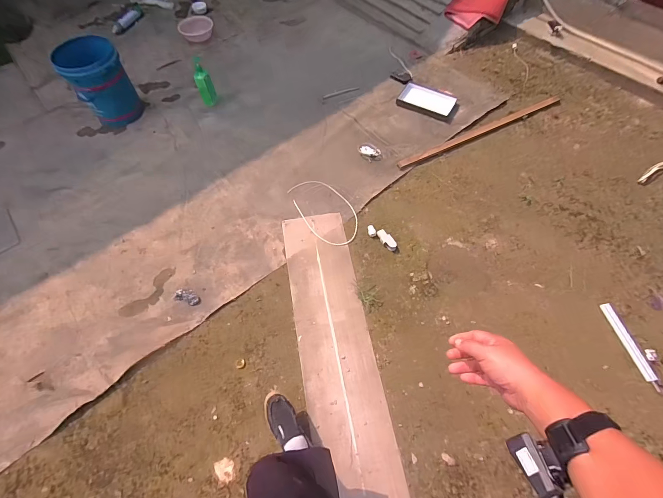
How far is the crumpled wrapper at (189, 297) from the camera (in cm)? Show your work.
Opposite edges: (175, 292), (201, 302)
Physical span: about 11.8 cm
Span in pixels = sqrt((201 - 175)^2 + (302 - 292)^2) = 28 px
Focal length: about 320 px
Depth = focal length * physical span / span in pixels = 320 * 11.8 / 28 = 134.9 cm
